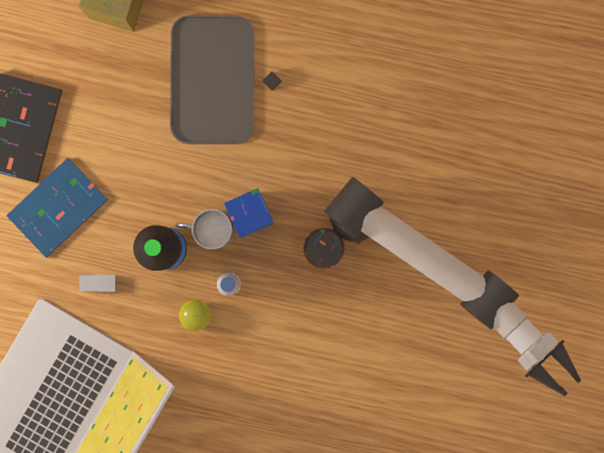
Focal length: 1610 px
1. Report the depth value at the book @ [57, 208].
A. 3.29 m
B. 1.78 m
C. 6.08 m
D. 0.97 m
A
2. Find the depth of the surface at [99, 412].
A. 3.28 m
B. 1.74 m
A
3. From the camera, how far is the bottle @ [159, 247]?
A. 3.00 m
B. 2.00 m
A
4. I need to know: is the jar @ [324, 248] over 5.8 m from the camera?
A. Yes
B. No
B
5. Tell me the distance from the viewpoint to the surface at [371, 307].
A. 1.65 m
B. 3.31 m
B
6. Where along the depth axis is the surface at [53, 384], counting from the camera?
A. 6.23 m
B. 3.29 m
B
7. Say the depth of the surface at [141, 288].
A. 6.19 m
B. 3.30 m
B
